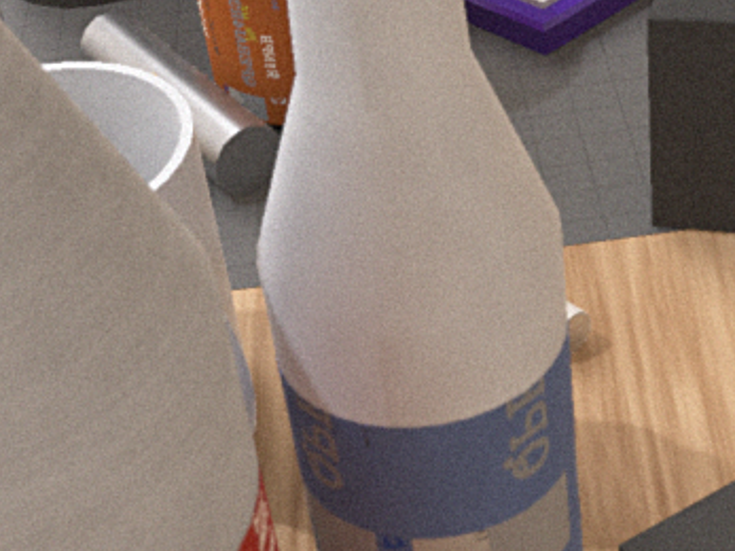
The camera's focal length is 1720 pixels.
What margin of depth does the spot at pixel [634, 221] have over the bottle at [416, 297]? Measure in centimeters.
Around 25.0 cm
dist the bottle at [416, 297] to the spot at pixel [259, 183]? Measure in centimeters.
Around 29.6 cm
From this vantage point, how far off is the spot at pixel [242, 323]? Measure in centimeters.
Around 54.7 cm
Say how far the spot at pixel [602, 7] is from the spot at pixel [488, 528]. Measure in centimeters.
Around 35.2 cm
